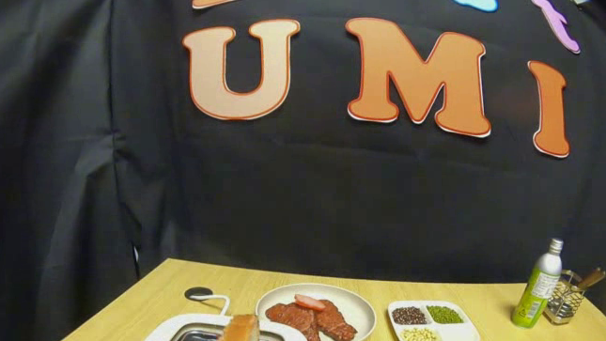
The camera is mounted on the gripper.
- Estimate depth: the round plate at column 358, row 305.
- Roughly 517 millimetres
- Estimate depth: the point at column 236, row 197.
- Roughly 830 millimetres
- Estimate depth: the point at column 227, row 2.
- Roughly 765 millimetres
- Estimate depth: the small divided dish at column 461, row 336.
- Roughly 419 millimetres
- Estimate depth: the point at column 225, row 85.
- Roughly 794 millimetres
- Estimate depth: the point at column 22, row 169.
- Roughly 525 millimetres
